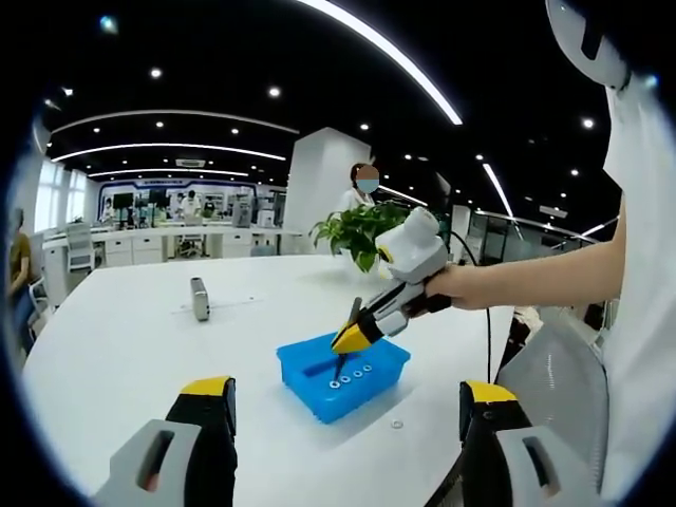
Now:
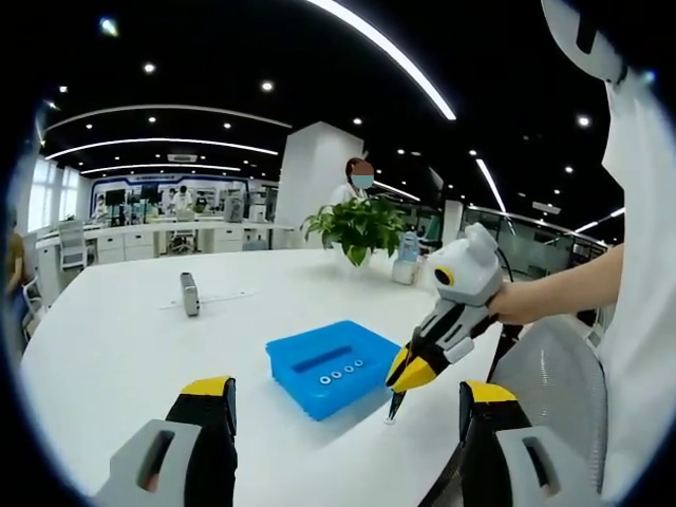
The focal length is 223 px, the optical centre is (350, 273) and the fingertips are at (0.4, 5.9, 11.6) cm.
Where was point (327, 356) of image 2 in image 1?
[337, 361]
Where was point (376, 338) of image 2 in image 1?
[385, 344]
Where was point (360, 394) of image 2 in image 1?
[369, 398]
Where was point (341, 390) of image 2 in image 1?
[350, 394]
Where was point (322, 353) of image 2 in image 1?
[331, 358]
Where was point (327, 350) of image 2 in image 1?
[337, 355]
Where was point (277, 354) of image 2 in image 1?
[287, 359]
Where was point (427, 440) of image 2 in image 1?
[432, 444]
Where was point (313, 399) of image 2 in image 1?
[322, 403]
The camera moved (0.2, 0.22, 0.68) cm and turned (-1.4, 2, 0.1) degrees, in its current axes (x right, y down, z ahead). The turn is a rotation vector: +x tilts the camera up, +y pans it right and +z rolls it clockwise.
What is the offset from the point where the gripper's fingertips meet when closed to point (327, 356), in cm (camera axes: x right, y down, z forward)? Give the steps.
In image 1: (337, 361)
Lens distortion: small
With the camera's turn undone = (337, 361) rotated by (1.4, -2, -0.1) degrees = (329, 355)
Shift in x = 329 − 327 = 2 px, too small to triangulate
Depth by eye ≈ 35.4 cm
Right of the camera ≈ -3.8 cm
Down from the camera ≈ 13.8 cm
Offset = (right, down, depth) − fingertips = (-3.8, 13.8, 35.4) − (0.4, 5.9, 11.6) = (-4.2, 7.9, 23.8) cm
Is that point where the fingertips would close? no
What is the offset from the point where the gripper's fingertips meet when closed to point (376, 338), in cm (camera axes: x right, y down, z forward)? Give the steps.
In image 1: (385, 344)
Lens distortion: small
With the camera's turn undone = (385, 344) rotated by (1.4, -2, -0.1) degrees = (377, 338)
Shift in x = 377 − 376 = 1 px, too small to triangulate
Depth by eye ≈ 35.1 cm
Right of the camera ≈ 4.2 cm
Down from the camera ≈ 10.5 cm
Offset = (right, down, depth) − fingertips = (4.2, 10.5, 35.1) − (0.4, 5.9, 11.6) = (3.8, 4.6, 23.5) cm
Is that point where the fingertips would close? no
